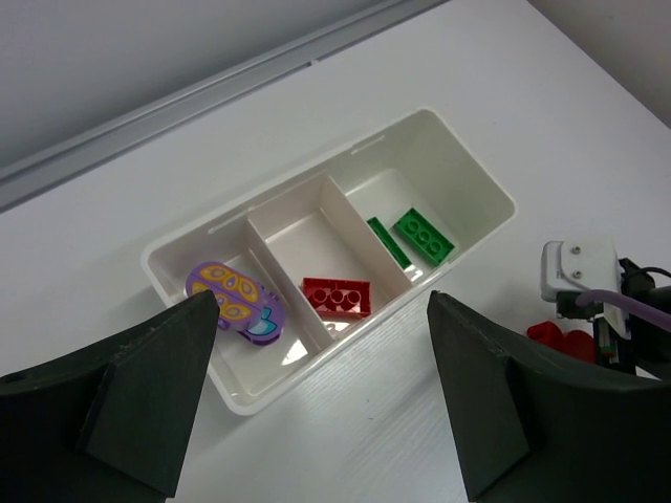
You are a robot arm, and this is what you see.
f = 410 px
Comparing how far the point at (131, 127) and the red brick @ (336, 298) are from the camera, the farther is the point at (131, 127).
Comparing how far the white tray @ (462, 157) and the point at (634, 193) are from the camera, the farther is the point at (634, 193).
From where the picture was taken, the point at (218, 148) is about 44.7cm away.
